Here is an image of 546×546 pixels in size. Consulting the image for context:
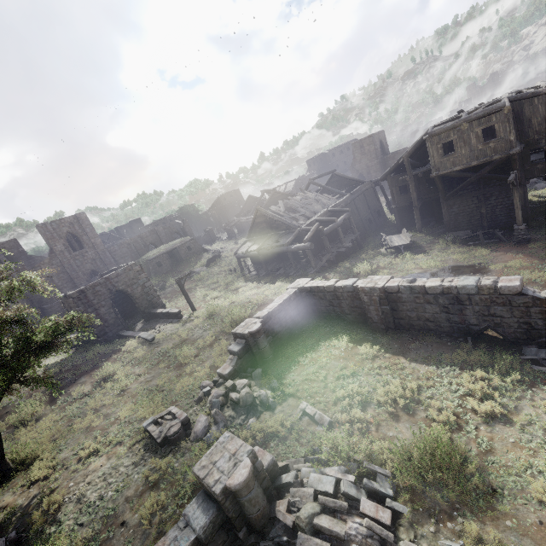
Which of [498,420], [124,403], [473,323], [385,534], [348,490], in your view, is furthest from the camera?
[124,403]

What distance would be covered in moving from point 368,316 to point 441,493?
7710 millimetres

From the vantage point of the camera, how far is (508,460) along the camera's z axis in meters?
6.89

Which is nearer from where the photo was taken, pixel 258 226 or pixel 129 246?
pixel 258 226

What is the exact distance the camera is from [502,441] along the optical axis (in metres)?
7.34

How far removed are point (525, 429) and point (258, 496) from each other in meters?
7.35

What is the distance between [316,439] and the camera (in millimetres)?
8984

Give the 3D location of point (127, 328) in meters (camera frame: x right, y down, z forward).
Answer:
(-12.61, 4.77, 23.67)

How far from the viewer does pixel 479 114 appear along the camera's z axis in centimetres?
1816

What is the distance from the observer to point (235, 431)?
33.8 feet

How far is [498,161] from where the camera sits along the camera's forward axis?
18.9 m

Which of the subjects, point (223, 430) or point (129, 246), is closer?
point (223, 430)

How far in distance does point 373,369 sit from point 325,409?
8.99 ft

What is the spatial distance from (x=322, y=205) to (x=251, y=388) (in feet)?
73.6

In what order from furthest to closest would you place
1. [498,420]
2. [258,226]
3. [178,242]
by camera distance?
1. [178,242]
2. [258,226]
3. [498,420]

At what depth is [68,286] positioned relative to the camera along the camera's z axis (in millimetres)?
37875

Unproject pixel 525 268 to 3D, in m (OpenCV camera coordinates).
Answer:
(14.11, -0.26, 15.28)

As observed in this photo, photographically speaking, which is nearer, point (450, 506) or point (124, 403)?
point (450, 506)

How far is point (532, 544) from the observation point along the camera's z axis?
5.25 meters

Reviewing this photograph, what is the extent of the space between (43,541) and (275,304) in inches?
468

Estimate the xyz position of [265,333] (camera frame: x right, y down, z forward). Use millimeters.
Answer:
(-380, 3153, 14312)

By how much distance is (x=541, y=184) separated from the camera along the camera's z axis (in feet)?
92.9

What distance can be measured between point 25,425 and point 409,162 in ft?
106
